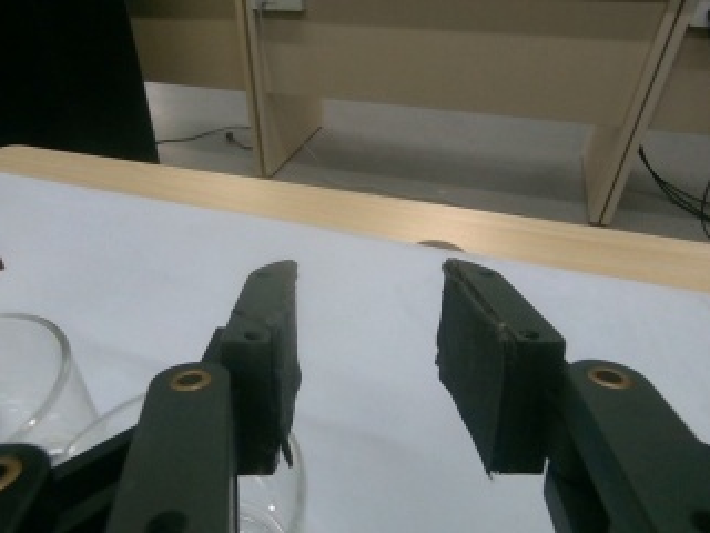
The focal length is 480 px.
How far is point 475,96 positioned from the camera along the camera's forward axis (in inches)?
59.32

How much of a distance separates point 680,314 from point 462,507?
19.7 cm

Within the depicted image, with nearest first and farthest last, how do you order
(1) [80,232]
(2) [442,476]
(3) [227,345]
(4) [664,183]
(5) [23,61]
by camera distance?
(3) [227,345], (2) [442,476], (1) [80,232], (5) [23,61], (4) [664,183]

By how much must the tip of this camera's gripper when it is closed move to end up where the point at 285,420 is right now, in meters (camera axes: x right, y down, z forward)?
(-0.014, 0.019, -0.032)

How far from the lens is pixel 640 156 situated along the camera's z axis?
6.508 feet

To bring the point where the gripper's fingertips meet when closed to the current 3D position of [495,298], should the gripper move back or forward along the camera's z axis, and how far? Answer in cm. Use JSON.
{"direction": "back", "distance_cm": 2.8}

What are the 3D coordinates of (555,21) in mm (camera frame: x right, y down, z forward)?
(537, -659, 1324)

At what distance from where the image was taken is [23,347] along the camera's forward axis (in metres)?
0.180

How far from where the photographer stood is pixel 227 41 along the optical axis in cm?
162.3

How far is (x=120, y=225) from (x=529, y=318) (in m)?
0.382

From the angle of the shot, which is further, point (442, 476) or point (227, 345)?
point (442, 476)

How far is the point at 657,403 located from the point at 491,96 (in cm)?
157.4

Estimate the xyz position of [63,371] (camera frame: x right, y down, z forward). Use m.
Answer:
(-0.099, 0.036, 0.157)

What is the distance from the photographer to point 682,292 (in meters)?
0.326

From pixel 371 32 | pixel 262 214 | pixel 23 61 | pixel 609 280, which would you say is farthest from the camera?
pixel 371 32

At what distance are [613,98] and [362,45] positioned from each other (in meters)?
0.747

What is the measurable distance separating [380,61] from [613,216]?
93.5 cm

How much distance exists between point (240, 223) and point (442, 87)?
1.293m

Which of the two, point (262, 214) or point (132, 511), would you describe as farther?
point (262, 214)

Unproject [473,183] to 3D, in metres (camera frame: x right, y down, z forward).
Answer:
(0.452, -0.320, 1.886)

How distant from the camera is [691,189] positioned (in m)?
1.776

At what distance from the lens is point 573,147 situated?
2.149 metres

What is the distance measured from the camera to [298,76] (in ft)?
5.337

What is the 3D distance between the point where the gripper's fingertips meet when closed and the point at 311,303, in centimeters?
20.3

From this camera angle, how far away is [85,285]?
326 mm

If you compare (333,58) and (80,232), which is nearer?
(80,232)

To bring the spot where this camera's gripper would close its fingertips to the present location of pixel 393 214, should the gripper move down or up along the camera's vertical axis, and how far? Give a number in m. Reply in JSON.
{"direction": "up", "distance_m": 0.054}
